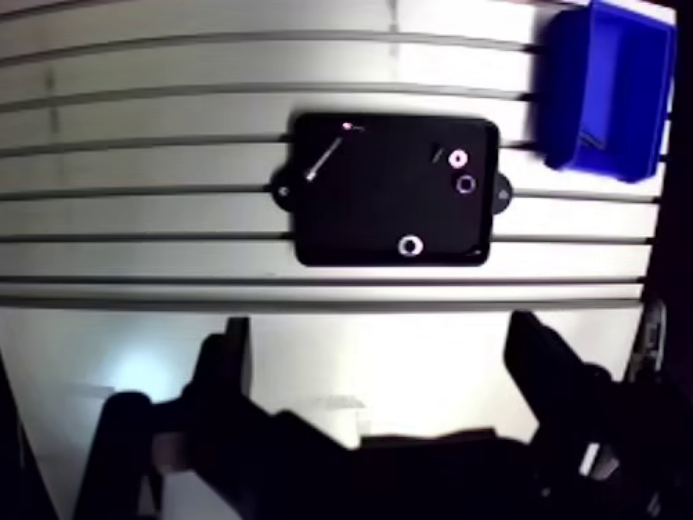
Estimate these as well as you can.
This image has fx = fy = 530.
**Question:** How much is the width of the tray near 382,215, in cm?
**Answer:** 15.2 cm or so.

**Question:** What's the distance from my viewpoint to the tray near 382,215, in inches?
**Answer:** The tray near 382,215 sits about 20.6 in away.

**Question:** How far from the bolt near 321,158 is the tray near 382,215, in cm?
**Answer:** Estimated: 8.5 cm.

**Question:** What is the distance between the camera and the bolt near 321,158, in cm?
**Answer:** About 49.5 cm.

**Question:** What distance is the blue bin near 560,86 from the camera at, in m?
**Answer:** Maybe 0.443 m.

